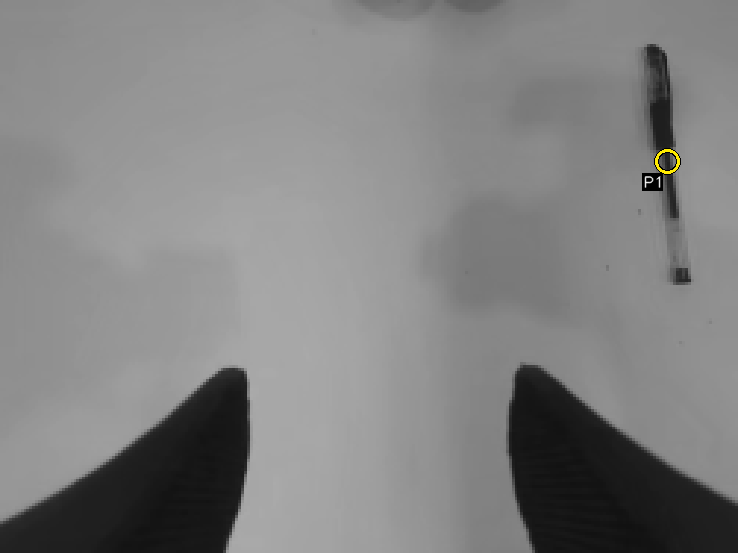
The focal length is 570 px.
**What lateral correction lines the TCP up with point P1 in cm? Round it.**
right 18

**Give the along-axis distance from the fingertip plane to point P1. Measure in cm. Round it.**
25

